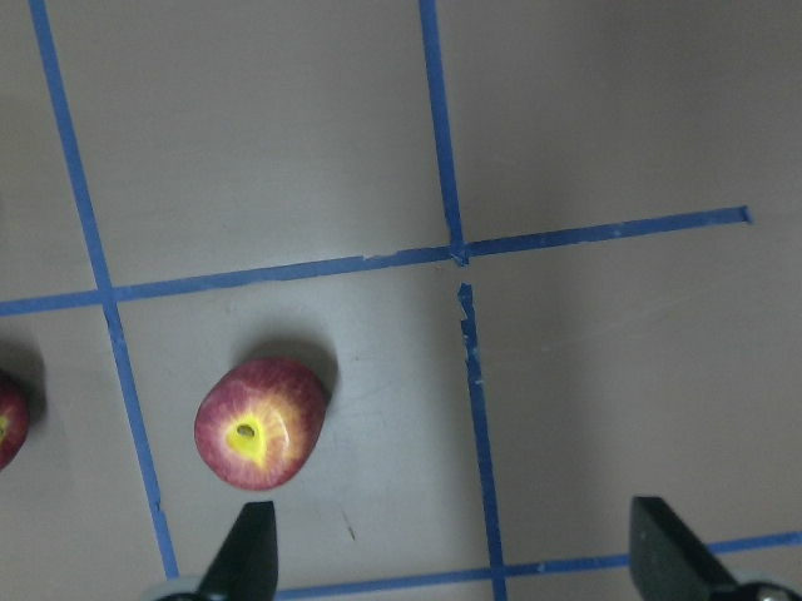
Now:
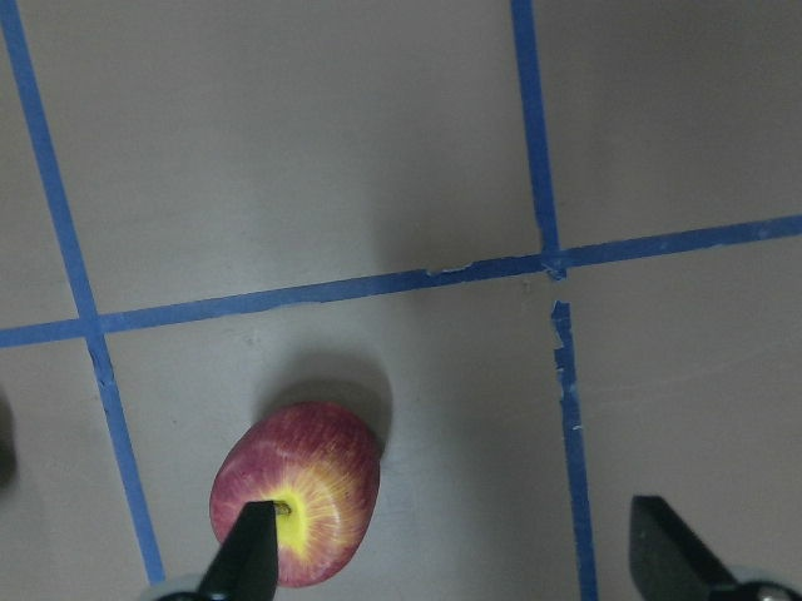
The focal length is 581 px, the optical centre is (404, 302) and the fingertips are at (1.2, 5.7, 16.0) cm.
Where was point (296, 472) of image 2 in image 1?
[256, 402]
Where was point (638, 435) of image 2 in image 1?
[525, 388]
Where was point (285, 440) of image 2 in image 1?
[249, 379]
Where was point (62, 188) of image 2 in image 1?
[86, 188]
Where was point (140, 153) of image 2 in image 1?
[146, 164]
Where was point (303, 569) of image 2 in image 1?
[262, 476]
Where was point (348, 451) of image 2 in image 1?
[297, 389]
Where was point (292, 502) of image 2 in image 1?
[254, 425]
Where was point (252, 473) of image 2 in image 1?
[225, 403]
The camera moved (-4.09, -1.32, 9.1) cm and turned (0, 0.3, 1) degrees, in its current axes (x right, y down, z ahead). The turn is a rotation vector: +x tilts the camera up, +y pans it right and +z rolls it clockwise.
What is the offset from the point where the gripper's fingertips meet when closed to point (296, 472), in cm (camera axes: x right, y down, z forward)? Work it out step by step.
In image 1: (256, 402)
Lens distortion: small
Without the rotation = (256, 402) rotated by (0, -0.3, -1) degrees = (255, 405)
Parallax in y = 405 - 472 = -67 px
Pixels from centre = 405 - 302 = 103 px
Depth = (focal length * move down - pixels from centre * move ahead) / parallax = (581 * (-1.32) - 103 * 9.1) / (-67) = (-766.92 - 937.3) / (-67) = -1704.22 / (-67) = 25.4 cm
Right of the camera = (x - centre x) * depth / focal length = (296 - 404) * 25.4 / 581 = -4.7 cm
Down from the camera = (y - centre y) * depth / focal length = (472 - 302) * 25.4 / 581 = 7.4 cm
From the fingertips = (right, down, depth) - fingertips = (-4.7, 7.4, 25.4) - (1.2, 5.7, 16.0) = (-5.9, 1.7, 9.4) cm
Between the fingers? no
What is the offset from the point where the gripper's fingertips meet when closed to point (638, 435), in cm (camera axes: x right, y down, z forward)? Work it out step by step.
In image 1: (525, 388)
Lens distortion: small
Without the rotation = (525, 388) rotated by (0, -0.3, -1) degrees = (523, 386)
Parallax in x = 523 - 638 = -115 px
Pixels from centre = 523 - 404 = 119 px
Depth = (focal length * move right - pixels from centre * move ahead) / parallax = (581 * (-4.09) - 119 * 9.1) / (-115) = (-2376.29 - 1082.9) / (-115) = -3459.19 / (-115) = 30.1 cm
Right of the camera = (x - centre x) * depth / focal length = (638 - 404) * 30.1 / 581 = 12.1 cm
Down from the camera = (y - centre y) * depth / focal length = (435 - 302) * 30.1 / 581 = 6.9 cm
From the fingertips = (right, down, depth) - fingertips = (12.1, 6.9, 30.1) - (1.2, 5.7, 16.0) = (10.9, 1.2, 14.1) cm
Between the fingers? no
